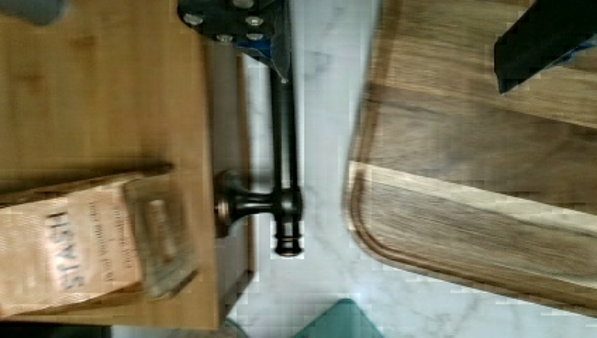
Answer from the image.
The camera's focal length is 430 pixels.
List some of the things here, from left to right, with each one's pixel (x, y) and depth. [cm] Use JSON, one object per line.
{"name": "wooden drawer", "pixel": [107, 88], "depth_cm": 30.0}
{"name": "brown stash bag box", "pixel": [120, 237], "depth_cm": 27.3}
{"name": "wooden cutting board", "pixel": [454, 178], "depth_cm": 39.1}

